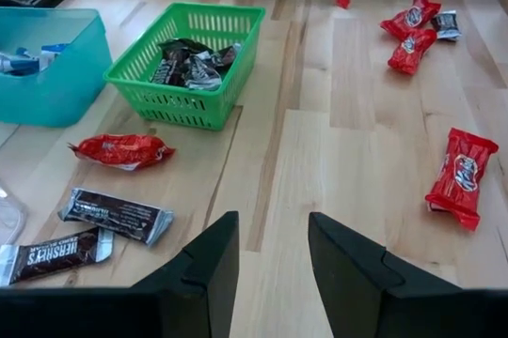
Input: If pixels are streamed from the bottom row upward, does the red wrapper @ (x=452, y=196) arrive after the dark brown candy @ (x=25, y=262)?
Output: yes
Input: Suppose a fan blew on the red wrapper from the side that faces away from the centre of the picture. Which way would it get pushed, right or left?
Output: left
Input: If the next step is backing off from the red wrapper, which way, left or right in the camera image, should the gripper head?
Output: left
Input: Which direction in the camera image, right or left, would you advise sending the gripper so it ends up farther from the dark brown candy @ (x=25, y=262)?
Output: right
